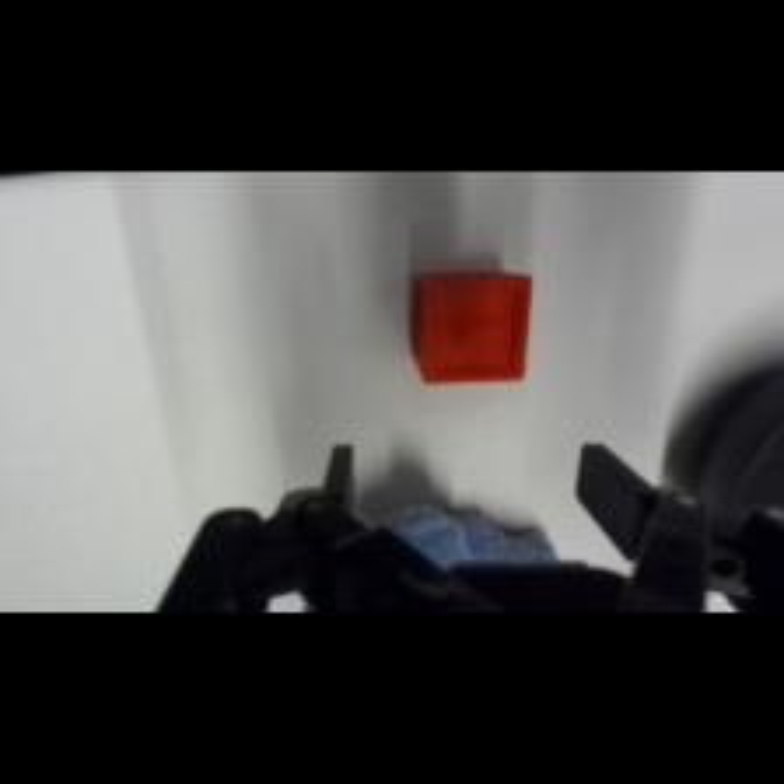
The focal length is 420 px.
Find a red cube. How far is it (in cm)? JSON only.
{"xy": [467, 327], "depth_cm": 22.4}
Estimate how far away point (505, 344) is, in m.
0.23
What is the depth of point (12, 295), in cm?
25.9
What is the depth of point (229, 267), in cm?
25.7
